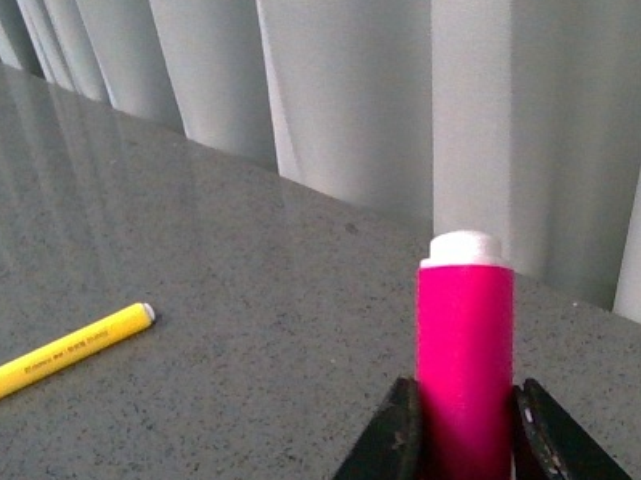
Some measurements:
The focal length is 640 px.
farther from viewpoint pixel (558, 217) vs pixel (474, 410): Pixel (558, 217).
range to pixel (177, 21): 567 mm.
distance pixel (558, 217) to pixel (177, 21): 362 mm.
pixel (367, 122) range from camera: 496 mm.
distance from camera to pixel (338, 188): 540 mm.
